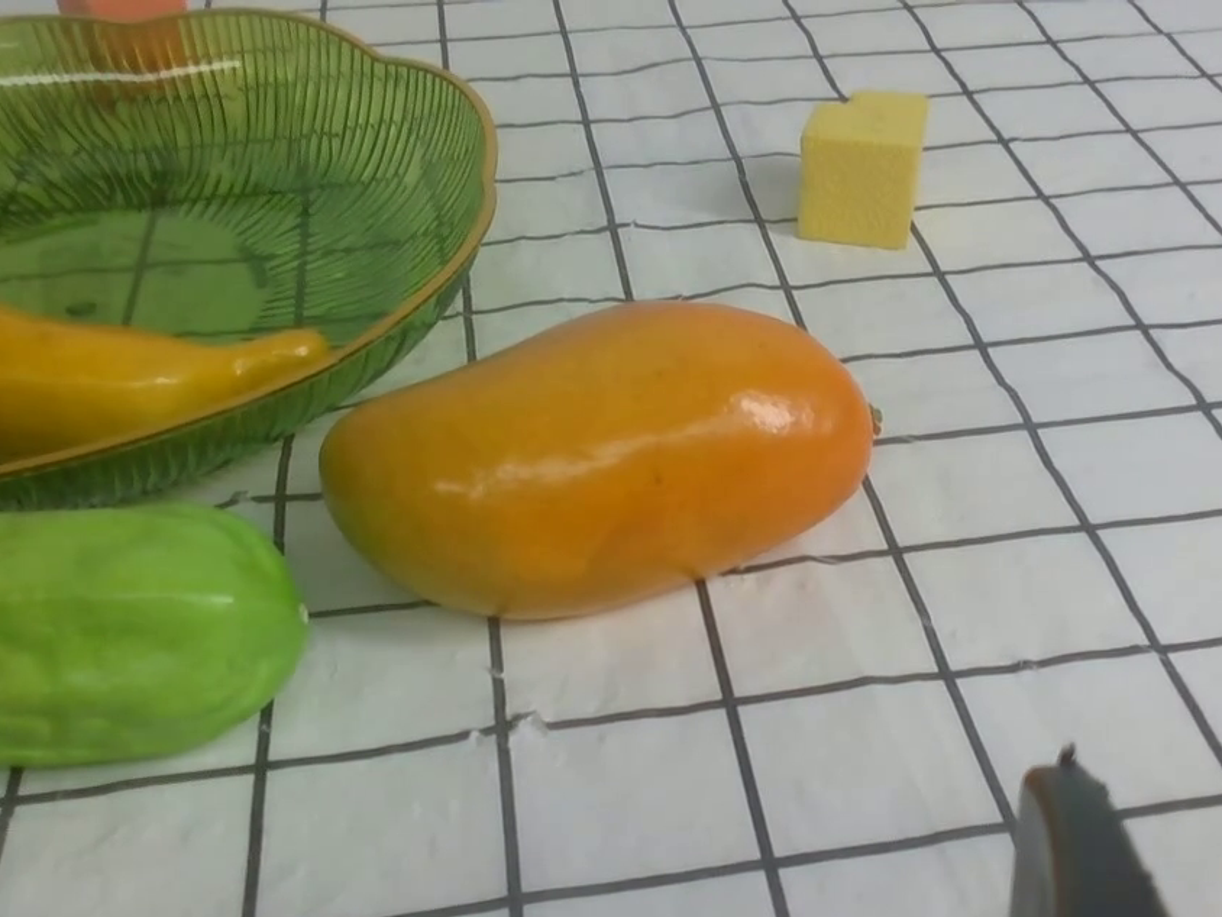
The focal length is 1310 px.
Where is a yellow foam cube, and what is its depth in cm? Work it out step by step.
Position in the image: (862, 135)
Edges: (850, 244), (868, 92)
Span in the image = sqrt((868 - 850)^2 + (244 - 92)^2) = 153 px
Real span ≈ 4.7 cm
Distance from the camera = focal length * real span / span in the image = 1310 * 4.7 / 153 = 40.2 cm
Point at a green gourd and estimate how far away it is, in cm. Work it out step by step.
Position in the image: (90, 632)
Edges: (16, 513), (27, 764)
Span in the image = sqrt((27 - 16)^2 + (764 - 513)^2) = 251 px
Real span ≈ 4.8 cm
Distance from the camera = focal length * real span / span in the image = 1310 * 4.8 / 251 = 25.1 cm
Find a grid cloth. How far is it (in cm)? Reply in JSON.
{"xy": [1203, 548], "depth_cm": 31.4}
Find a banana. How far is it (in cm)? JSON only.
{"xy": [6, 386], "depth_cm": 31.2}
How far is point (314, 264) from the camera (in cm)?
41.0
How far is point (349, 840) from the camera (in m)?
0.25
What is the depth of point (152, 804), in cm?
25.8
